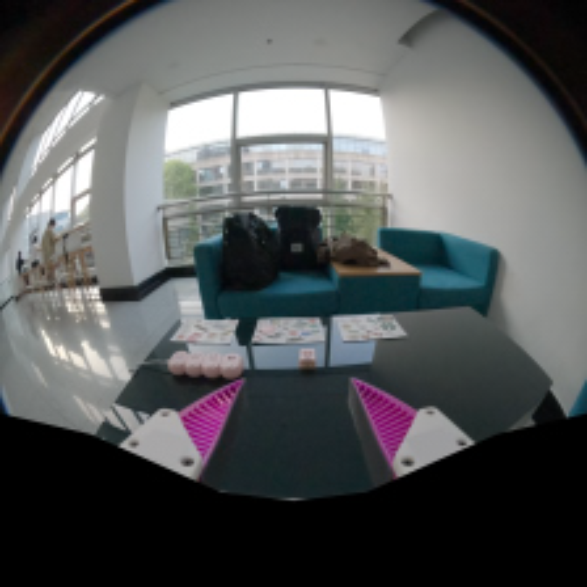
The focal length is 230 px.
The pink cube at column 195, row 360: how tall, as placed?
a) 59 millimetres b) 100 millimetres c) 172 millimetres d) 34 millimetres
d

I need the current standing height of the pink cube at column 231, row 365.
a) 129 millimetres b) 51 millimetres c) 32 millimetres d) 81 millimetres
c

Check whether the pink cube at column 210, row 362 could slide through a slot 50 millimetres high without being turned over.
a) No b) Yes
b

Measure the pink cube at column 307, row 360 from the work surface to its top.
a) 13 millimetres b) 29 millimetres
b

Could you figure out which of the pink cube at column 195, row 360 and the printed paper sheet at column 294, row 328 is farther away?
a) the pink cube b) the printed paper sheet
b

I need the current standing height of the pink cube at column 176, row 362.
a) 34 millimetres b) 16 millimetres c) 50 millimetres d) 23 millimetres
a

